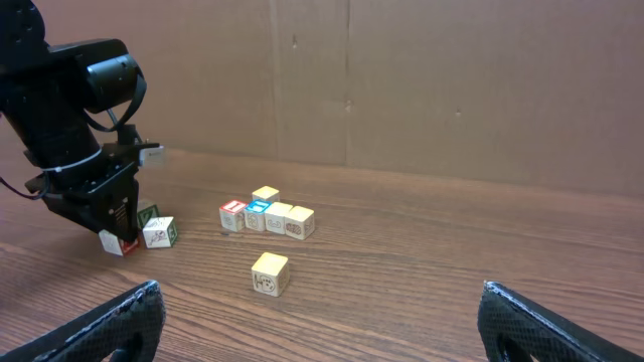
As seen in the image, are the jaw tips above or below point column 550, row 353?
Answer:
above
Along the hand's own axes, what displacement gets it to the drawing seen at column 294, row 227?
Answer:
left 1.4 inches, down 6.5 inches, forward 11.5 inches
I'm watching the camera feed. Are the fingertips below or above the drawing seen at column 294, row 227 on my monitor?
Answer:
below
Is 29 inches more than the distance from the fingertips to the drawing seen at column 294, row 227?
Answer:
yes
